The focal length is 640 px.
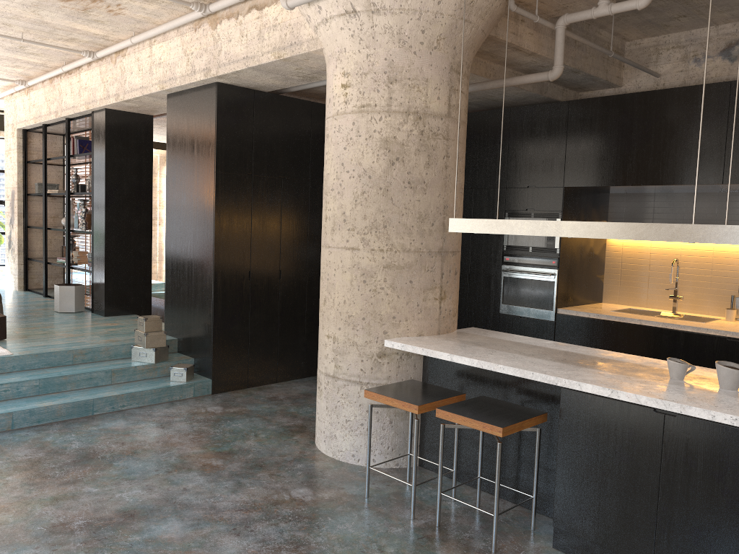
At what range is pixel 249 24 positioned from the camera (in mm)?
5403

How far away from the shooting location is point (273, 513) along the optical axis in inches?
150

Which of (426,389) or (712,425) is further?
(426,389)

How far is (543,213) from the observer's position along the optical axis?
6.55 m

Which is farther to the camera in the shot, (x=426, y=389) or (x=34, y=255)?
(x=34, y=255)

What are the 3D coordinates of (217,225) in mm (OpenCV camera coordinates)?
(-1468, -499, 6184)

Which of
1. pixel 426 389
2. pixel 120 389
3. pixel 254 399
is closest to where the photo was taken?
pixel 426 389

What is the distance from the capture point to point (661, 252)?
6.70 metres

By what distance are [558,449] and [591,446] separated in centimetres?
20

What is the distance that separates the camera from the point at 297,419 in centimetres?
562

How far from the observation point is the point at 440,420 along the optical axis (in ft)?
14.7

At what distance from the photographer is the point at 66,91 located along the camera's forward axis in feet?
27.7

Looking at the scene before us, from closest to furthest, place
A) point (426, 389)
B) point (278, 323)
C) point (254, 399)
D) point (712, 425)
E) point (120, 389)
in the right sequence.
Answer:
point (712, 425) → point (426, 389) → point (120, 389) → point (254, 399) → point (278, 323)

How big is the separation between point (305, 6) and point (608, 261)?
14.4 ft

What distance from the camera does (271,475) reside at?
14.3 ft

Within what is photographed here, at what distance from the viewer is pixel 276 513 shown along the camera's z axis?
379 centimetres

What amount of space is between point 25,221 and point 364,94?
797 centimetres

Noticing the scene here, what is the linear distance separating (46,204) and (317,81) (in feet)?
18.7

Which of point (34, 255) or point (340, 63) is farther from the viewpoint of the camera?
point (34, 255)

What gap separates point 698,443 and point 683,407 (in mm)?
169

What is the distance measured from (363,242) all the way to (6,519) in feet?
8.90

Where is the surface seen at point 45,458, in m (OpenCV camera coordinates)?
(-2.29, 1.28, 4.51)

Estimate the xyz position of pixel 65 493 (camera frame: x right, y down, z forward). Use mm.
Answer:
(-1886, 1340, 3969)
